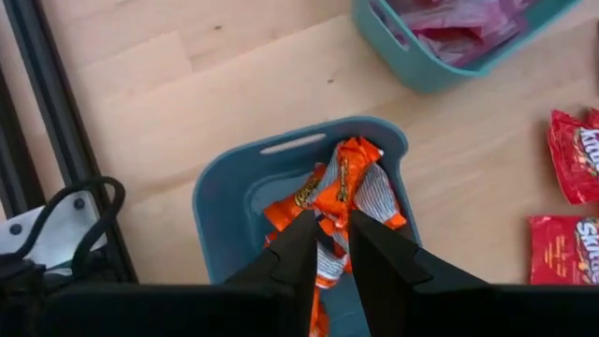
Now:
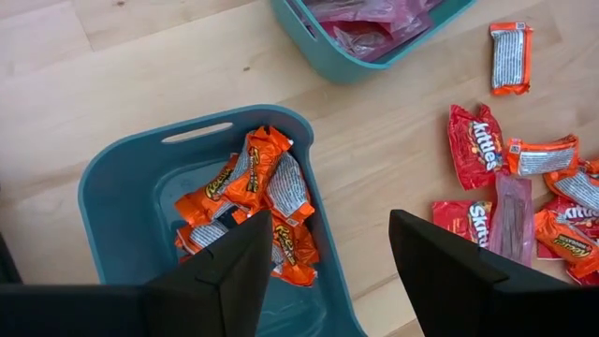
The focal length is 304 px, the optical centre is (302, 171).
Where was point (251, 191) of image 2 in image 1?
[341, 200]
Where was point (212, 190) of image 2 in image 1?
[301, 199]
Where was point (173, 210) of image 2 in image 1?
[262, 216]
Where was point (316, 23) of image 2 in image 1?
[409, 32]
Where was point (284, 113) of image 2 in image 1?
[376, 124]
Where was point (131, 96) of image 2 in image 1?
[225, 111]
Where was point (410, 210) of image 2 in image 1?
[502, 224]
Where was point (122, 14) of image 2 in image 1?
[219, 37]
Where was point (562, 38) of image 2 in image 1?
out of view
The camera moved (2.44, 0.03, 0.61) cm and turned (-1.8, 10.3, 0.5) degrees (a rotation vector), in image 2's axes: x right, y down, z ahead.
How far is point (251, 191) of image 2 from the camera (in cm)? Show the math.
In image 1: (341, 200)
Lens distortion: small
Corrected for the turn = (341, 200) rotated by (1.8, -10.3, -0.5) degrees = (286, 190)
Parallax in x = 286 − 251 = 35 px
Pixels from centre = 286 − 302 = -16 px
Depth = (focal length × move right − pixels from centre × move ahead) ÷ parallax = (304 × 2.44 − (-16) × 0.61) ÷ 35 = (741.76 − (-9.76)) ÷ 35 = 751.52 ÷ 35 = 21.5 cm
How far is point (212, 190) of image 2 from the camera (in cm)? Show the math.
In image 1: (301, 199)
Lens distortion: small
Corrected for the turn = (301, 199) rotated by (1.8, -10.3, -0.5) degrees = (246, 190)
Parallax in x = 246 − 212 = 34 px
Pixels from centre = 246 − 302 = -56 px
Depth = (focal length × move right − pixels from centre × move ahead) ÷ parallax = (304 × 2.44 − (-56) × 0.61) ÷ 34 = (741.76 − (-34.16)) ÷ 34 = 775.92 ÷ 34 = 22.8 cm
